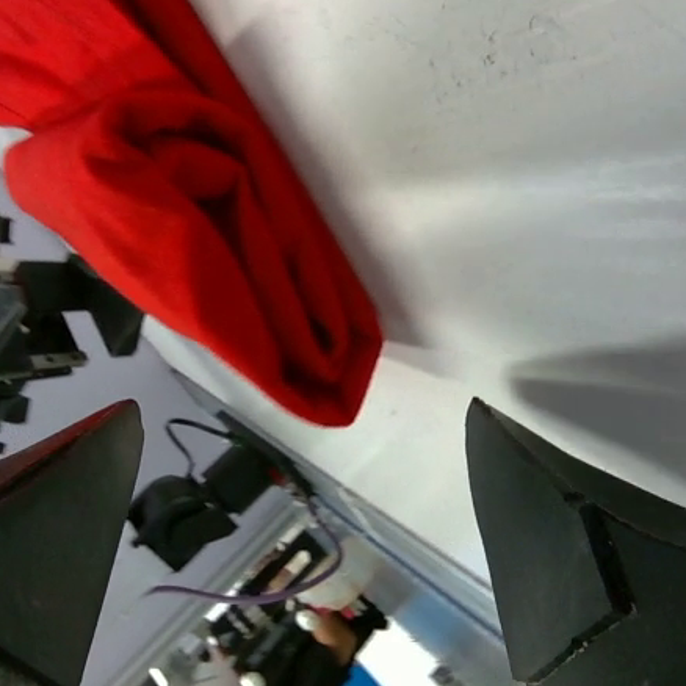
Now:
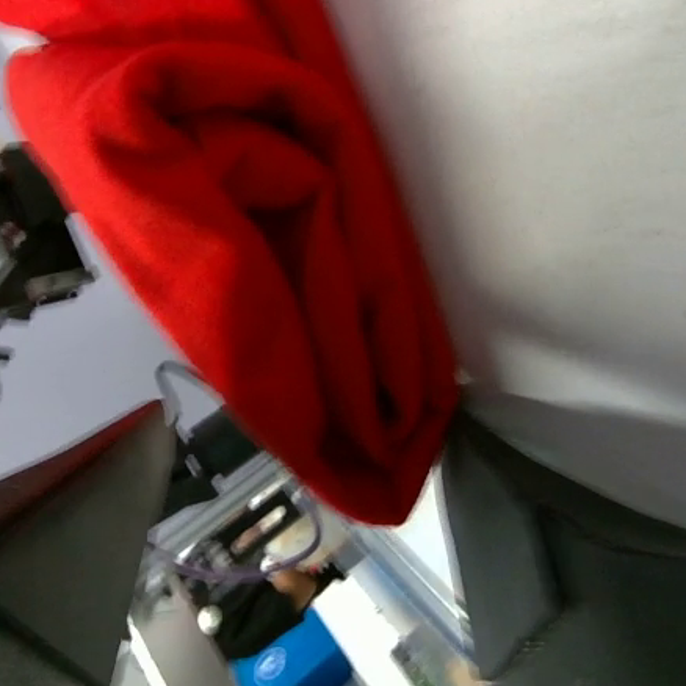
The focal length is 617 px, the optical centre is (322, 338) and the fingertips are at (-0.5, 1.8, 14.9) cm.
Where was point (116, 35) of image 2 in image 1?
[90, 107]
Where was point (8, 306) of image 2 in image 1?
[15, 372]
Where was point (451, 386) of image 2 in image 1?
[373, 325]
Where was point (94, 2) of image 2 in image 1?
[72, 90]
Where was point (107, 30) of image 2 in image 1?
[83, 108]
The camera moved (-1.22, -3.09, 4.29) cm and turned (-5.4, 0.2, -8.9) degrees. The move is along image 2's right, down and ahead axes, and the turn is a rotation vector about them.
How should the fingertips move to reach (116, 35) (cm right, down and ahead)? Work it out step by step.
Same point in image 1: (90, 107)
Lens distortion: small
Without the rotation = (90, 107) rotated by (5.4, -0.2, 8.9) degrees = (122, 2)
Shift in y = 2 − 35 = -33 px
Pixels from centre = 2 − 338 = -336 px
Depth = (focal length × move down − pixels from centre × move ahead) ÷ shift = (617 × (-3.09) − (-336) × 4.29) ÷ (-33) = (-1906.53 − (-1441.44)) ÷ (-33) = -465.09 ÷ (-33) = 14.1 cm
Right of the camera = (x − centre x) × depth ÷ focal length = (116 − 322) × 14.1 ÷ 617 = -4.7 cm
Down from the camera = (y − centre y) × depth ÷ focal length = (35 − 338) × 14.1 ÷ 617 = -6.9 cm
Offset = (right, down, depth) − fingertips = (-4.7, -6.9, 14.1) − (-0.5, 1.8, 14.9) = (-4.2, -8.7, -0.8) cm
Between the fingers? no
